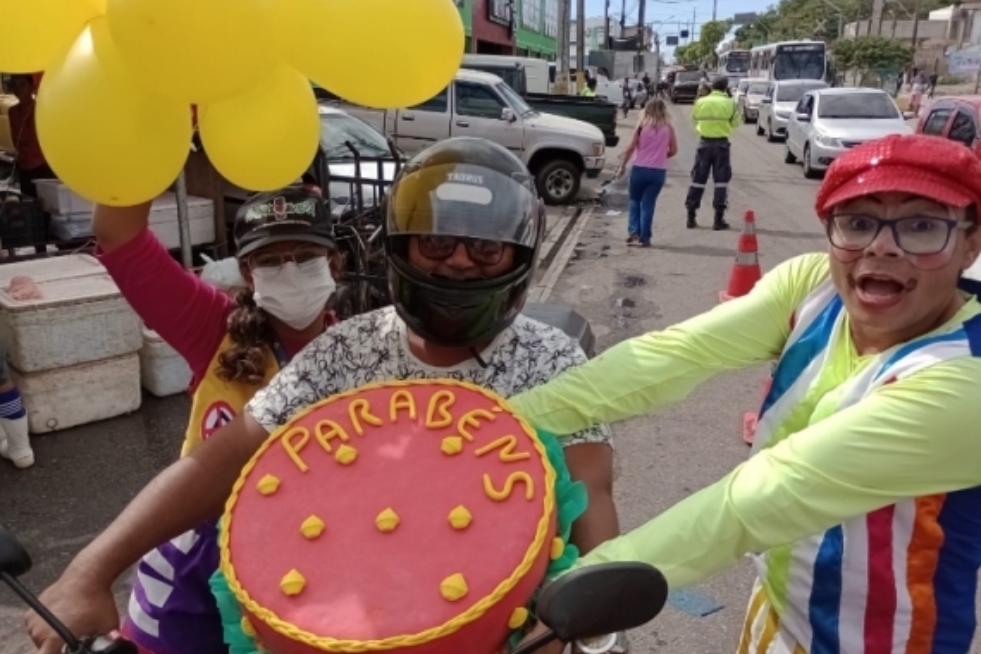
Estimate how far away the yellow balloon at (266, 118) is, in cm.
193.7
